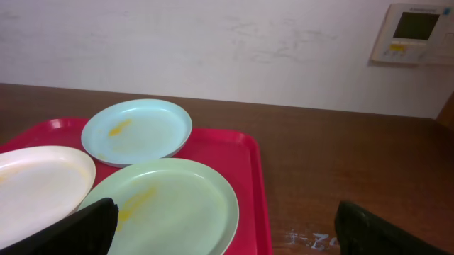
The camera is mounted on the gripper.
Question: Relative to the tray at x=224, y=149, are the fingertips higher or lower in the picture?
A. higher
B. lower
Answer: B

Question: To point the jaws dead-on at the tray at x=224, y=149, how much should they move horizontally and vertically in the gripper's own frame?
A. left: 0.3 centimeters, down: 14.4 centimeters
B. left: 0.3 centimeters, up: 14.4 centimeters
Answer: A

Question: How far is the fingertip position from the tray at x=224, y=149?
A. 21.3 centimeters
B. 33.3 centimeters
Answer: B

